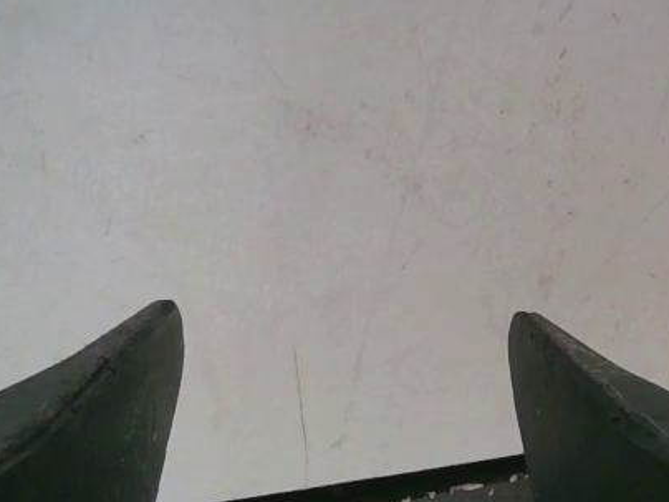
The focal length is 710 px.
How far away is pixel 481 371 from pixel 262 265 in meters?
0.149

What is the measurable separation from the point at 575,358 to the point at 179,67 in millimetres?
174

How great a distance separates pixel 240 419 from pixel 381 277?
3.36 inches

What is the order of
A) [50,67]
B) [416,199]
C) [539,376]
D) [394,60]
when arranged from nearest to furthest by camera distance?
[539,376], [50,67], [394,60], [416,199]

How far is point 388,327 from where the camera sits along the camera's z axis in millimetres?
327

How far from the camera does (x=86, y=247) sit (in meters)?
0.242

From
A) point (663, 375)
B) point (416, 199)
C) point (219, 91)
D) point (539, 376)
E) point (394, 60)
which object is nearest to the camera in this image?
point (539, 376)

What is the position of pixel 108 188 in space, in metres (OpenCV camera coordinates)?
(-0.075, -0.021, 0.239)

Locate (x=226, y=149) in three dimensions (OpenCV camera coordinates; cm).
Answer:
(-3.9, -3.6, 25.6)

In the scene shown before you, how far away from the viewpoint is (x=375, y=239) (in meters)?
0.305

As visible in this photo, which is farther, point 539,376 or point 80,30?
point 80,30

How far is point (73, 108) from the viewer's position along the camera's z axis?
225 mm

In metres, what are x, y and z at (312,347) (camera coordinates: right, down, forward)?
(-0.009, 0.041, 0.307)

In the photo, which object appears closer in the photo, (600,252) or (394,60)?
(394,60)

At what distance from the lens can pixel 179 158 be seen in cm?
24.8

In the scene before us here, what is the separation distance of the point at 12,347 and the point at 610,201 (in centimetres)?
29.7

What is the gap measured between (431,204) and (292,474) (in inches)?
5.42

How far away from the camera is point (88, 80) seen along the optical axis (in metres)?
0.224

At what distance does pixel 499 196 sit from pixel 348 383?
11.2cm

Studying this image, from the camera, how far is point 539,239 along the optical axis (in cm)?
36.0

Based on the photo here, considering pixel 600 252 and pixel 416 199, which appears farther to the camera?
pixel 600 252

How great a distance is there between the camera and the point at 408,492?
37.3cm

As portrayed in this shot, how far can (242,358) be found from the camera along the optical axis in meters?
0.291
